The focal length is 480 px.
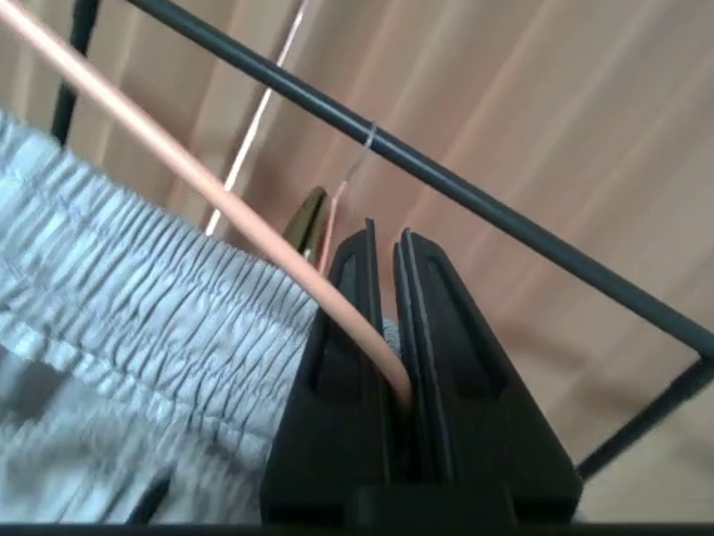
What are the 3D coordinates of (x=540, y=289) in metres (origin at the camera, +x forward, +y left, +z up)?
(0.692, -0.263, -0.031)

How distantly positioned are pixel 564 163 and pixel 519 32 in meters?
0.165

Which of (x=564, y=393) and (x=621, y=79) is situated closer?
(x=621, y=79)

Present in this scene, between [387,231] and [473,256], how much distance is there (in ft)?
0.425

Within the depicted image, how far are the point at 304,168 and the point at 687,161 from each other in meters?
0.492

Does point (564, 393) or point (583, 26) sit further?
point (564, 393)

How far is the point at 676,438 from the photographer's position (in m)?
0.759

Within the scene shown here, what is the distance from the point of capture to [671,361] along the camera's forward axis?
0.692 meters

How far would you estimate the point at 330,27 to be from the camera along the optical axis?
607 mm

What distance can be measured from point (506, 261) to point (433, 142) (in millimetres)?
197

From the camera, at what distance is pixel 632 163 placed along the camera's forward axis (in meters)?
0.591

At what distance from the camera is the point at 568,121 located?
57.8 cm

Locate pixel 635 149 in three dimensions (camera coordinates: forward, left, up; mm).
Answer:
(583, -337, 143)

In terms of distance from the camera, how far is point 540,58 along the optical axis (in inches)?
22.04

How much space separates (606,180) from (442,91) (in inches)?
9.21

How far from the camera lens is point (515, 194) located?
2.083 ft

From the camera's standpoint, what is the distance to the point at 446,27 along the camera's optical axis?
571 mm

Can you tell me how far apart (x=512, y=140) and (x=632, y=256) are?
0.732 ft

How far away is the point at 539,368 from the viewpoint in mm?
749

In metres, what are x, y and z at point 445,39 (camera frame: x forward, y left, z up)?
(0.578, -0.106, 0.272)
